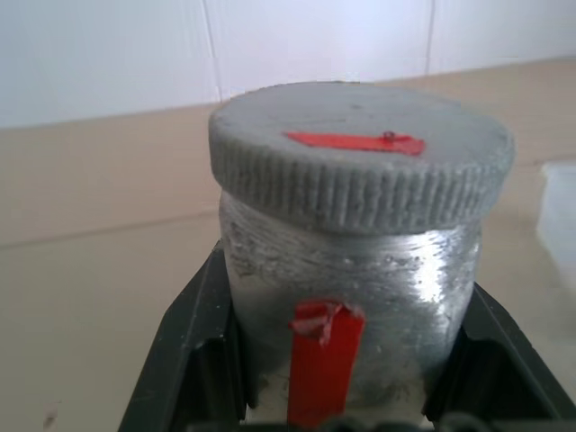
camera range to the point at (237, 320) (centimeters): 6.4
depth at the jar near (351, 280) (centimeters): 5.3
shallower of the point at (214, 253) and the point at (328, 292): point at (328, 292)
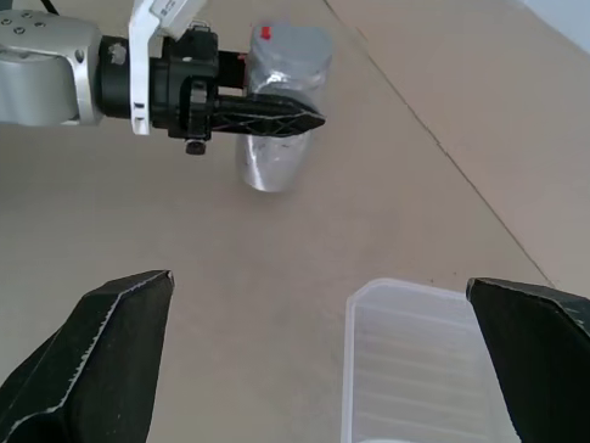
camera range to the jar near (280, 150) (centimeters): 33.3
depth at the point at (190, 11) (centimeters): 26.2
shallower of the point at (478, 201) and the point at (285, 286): point at (285, 286)
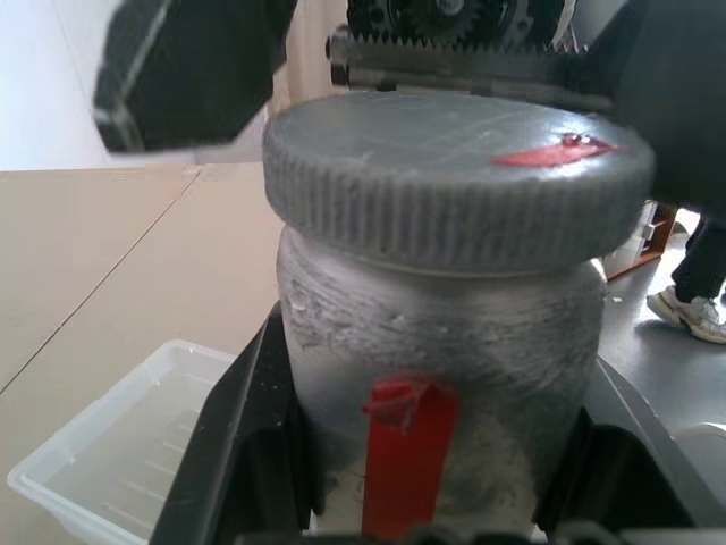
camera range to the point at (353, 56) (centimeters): 10.5
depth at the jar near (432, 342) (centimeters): 5.3
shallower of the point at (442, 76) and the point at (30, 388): point at (442, 76)
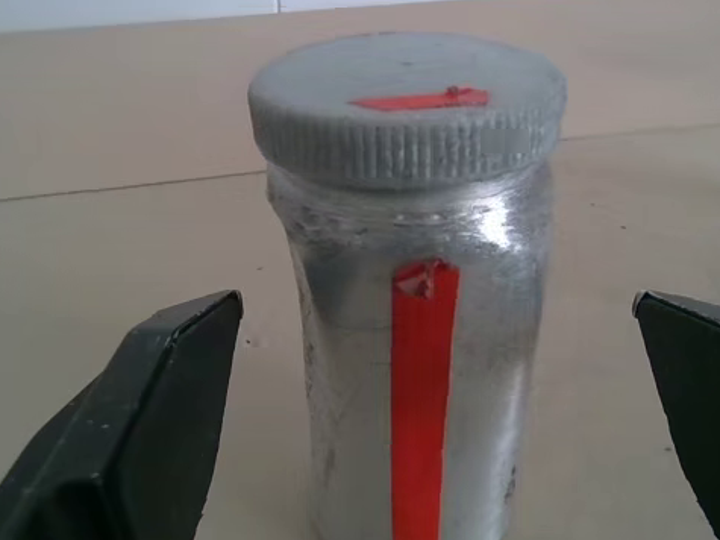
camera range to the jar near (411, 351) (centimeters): 9.6
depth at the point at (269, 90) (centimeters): 8.8
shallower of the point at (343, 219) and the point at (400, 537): point at (343, 219)
